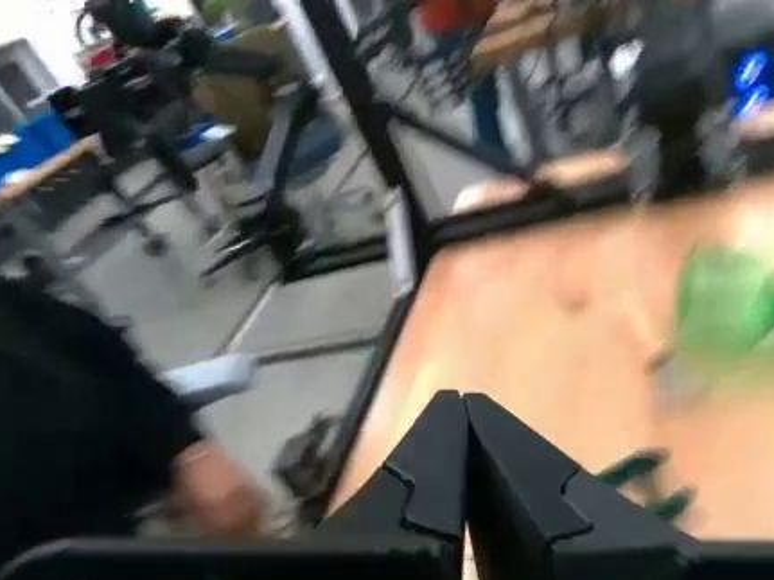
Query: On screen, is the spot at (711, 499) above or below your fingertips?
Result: below
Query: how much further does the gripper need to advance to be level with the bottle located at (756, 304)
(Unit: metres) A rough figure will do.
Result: about 0.34 m
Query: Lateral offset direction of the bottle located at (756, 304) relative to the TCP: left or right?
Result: right
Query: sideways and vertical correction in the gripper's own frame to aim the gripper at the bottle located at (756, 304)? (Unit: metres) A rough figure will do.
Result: 0.26 m right, then 0.09 m down
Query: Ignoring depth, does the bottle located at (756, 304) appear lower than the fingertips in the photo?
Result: no
